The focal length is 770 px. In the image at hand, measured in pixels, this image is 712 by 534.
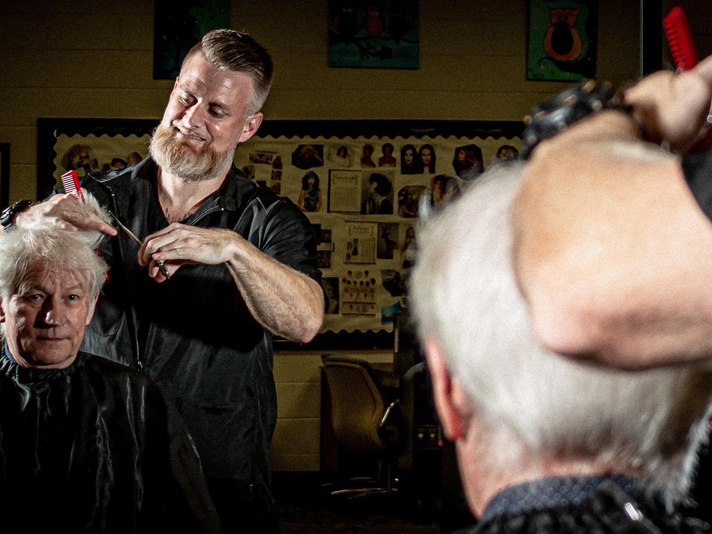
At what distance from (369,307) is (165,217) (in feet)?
10.4

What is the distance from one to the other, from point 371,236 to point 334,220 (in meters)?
0.26

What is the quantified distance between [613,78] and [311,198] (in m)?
2.20

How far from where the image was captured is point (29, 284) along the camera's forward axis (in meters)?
1.64

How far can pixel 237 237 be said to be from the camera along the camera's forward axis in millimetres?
1660

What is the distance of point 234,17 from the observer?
484 centimetres

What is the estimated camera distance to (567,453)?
679 millimetres

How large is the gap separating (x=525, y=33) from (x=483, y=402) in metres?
4.85

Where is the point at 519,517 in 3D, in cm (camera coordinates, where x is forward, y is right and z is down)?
(69, 14, 22)

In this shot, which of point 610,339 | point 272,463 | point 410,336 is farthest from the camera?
point 272,463

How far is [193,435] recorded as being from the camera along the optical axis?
6.08ft

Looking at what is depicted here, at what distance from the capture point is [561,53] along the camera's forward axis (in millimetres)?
5170

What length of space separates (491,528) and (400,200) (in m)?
4.42

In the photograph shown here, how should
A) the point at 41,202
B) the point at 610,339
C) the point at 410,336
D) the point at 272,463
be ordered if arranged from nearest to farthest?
the point at 610,339 → the point at 41,202 → the point at 410,336 → the point at 272,463

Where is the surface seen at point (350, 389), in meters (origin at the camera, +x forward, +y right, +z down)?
(4.40, -0.03, 0.70)

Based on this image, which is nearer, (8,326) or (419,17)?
(8,326)

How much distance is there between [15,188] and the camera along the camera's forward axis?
4.66 m

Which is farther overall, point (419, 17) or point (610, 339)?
point (419, 17)

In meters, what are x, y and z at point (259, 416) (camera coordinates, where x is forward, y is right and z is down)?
(1.90, -0.24, 0.37)

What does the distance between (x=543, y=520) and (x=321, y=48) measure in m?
4.59

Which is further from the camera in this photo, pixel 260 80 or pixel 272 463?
pixel 272 463

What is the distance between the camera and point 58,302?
5.45ft

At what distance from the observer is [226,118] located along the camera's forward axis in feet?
6.20
